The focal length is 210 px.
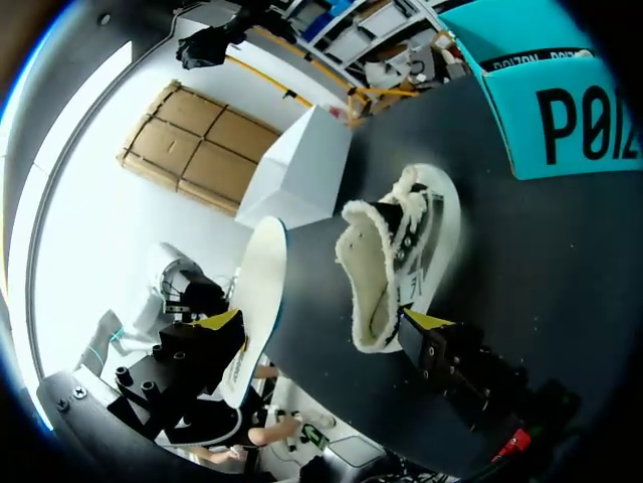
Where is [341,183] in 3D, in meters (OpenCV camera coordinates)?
(0.044, -0.136, 0.508)

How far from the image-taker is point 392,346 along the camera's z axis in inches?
8.33

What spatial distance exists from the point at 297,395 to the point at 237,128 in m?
2.099

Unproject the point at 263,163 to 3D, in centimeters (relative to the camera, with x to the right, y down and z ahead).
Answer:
(-23.4, -29.9, 78.3)

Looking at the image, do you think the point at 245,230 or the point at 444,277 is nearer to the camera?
the point at 444,277

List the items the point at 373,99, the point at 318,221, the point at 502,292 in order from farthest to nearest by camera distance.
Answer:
the point at 373,99 → the point at 318,221 → the point at 502,292

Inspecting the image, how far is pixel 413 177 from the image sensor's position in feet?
0.757

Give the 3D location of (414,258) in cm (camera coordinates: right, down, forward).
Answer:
(9.4, 1.9, 20.4)

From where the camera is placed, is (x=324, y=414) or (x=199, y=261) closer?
(x=324, y=414)

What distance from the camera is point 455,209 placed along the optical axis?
0.227 m

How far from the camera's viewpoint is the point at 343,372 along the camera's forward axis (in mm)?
289

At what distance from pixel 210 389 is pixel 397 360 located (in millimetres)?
242

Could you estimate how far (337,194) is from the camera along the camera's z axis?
0.500 metres

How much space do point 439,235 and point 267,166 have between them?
0.726 meters

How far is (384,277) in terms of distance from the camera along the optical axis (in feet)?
0.847

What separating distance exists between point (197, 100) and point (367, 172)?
1.636 meters

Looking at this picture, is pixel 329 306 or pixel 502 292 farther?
pixel 329 306

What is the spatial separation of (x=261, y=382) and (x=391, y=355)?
1.929 metres

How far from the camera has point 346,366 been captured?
0.949 feet

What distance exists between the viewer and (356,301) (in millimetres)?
256

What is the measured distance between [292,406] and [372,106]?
295.9 centimetres

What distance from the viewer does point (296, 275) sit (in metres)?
0.509

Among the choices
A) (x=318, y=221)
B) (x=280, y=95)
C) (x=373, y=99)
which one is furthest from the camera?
(x=373, y=99)
